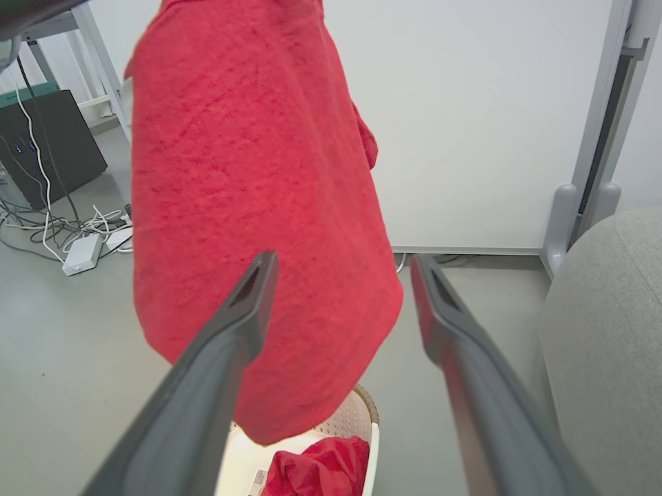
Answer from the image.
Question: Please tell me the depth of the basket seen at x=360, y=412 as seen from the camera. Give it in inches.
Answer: Roughly 18.1 in from the viewpoint.

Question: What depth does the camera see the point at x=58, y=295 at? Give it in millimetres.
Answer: It's about 1032 mm away.

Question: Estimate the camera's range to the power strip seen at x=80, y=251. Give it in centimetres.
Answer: 118.0 cm or so.

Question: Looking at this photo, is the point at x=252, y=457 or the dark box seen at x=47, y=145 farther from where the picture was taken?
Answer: The dark box seen at x=47, y=145 is the more distant one.

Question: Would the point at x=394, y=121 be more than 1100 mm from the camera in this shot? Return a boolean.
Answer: false

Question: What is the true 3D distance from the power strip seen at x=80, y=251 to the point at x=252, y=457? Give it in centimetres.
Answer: About 102.8 cm.

